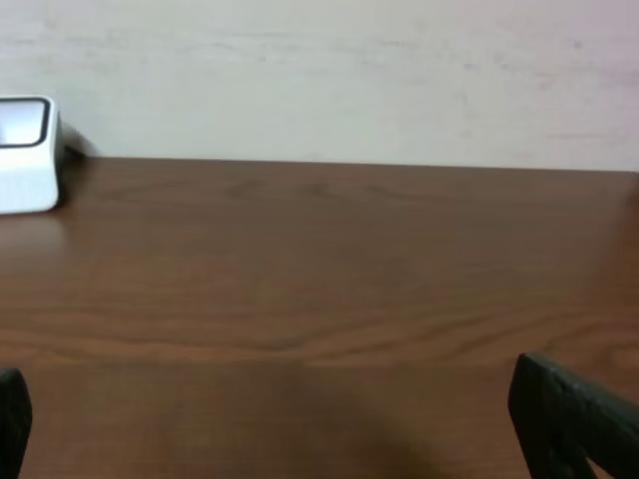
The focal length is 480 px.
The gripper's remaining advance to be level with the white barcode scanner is 368 mm.
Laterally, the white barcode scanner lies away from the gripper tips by 243 mm left.
